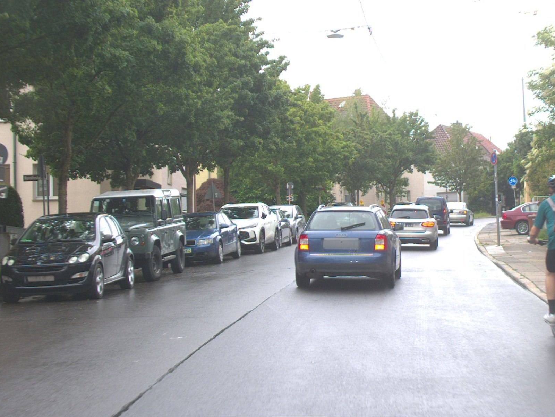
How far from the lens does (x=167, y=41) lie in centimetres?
2647

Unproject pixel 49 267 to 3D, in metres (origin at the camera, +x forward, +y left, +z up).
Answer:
(19.88, 3.81, -0.97)

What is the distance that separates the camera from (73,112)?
28918mm

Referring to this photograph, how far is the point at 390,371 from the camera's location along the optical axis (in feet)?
35.0

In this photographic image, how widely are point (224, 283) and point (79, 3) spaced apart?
6068mm

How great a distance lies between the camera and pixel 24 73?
22.9 metres

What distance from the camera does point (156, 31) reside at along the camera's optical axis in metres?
26.5

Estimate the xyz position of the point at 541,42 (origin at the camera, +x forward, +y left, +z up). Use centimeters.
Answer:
(2883, -642, 401)

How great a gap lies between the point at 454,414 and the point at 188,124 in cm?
2698

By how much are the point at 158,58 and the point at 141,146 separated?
910cm

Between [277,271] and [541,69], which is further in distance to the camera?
[541,69]

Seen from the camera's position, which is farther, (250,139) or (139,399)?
(250,139)

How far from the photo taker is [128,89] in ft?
91.8

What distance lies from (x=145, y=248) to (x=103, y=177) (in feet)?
41.0

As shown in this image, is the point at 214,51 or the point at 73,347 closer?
the point at 73,347

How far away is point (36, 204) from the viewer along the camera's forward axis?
43145 millimetres

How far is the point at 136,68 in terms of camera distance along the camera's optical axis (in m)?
26.5

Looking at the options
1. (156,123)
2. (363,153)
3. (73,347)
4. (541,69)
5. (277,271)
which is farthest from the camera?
(363,153)

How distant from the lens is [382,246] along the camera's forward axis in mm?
19349

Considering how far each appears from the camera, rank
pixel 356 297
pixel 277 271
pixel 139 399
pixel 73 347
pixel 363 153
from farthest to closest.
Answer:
pixel 363 153, pixel 277 271, pixel 356 297, pixel 73 347, pixel 139 399

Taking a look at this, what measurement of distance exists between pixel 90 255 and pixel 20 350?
7220mm

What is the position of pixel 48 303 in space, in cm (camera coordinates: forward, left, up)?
(1950, 374, -154)

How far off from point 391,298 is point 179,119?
15.5 meters
